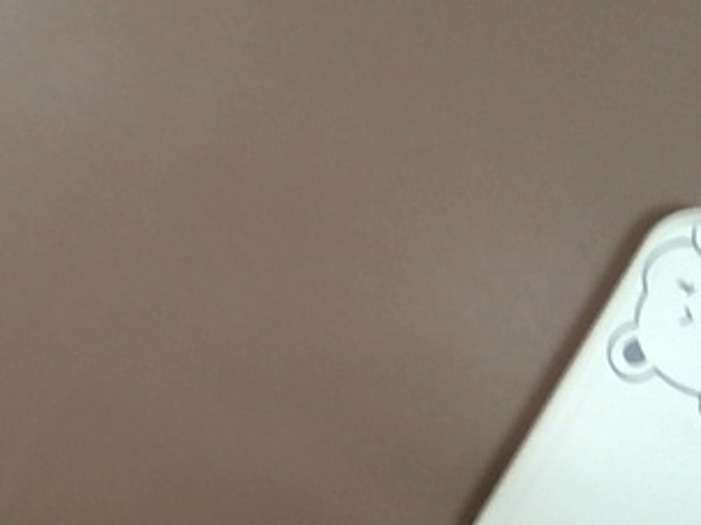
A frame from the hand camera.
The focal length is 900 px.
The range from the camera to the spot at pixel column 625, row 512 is 23.4 inches.
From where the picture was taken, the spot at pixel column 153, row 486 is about 21.3 inches away.
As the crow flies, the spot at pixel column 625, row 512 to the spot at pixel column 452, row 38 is 12.5 inches.
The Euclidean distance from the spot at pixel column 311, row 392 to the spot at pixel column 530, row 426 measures 5.6 inches.
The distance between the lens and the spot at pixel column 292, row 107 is 21.4 inches.
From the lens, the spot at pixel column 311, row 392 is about 21.9 inches away.
